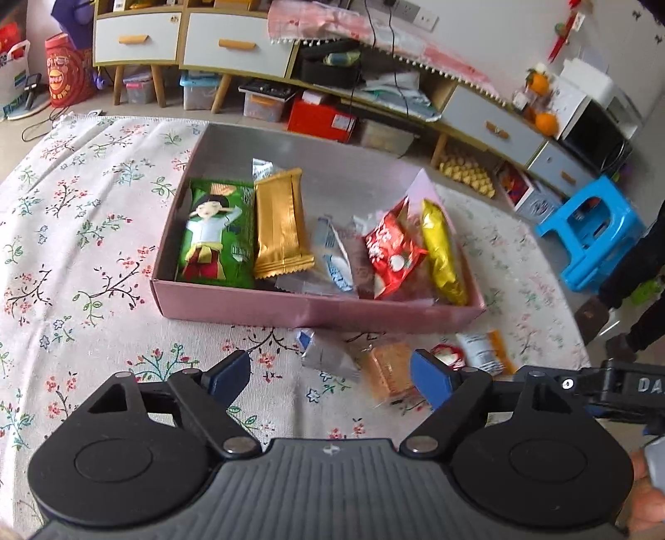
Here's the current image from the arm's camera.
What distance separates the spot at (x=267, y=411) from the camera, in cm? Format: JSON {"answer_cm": 14.3}
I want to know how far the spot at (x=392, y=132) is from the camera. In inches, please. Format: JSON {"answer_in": 31.8}
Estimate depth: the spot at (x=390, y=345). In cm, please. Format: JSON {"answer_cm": 17.1}
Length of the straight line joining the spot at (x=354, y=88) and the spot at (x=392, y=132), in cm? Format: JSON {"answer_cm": 17.8}
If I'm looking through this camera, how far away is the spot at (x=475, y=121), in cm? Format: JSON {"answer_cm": 73.3}
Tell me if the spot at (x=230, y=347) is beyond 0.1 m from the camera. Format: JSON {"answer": true}
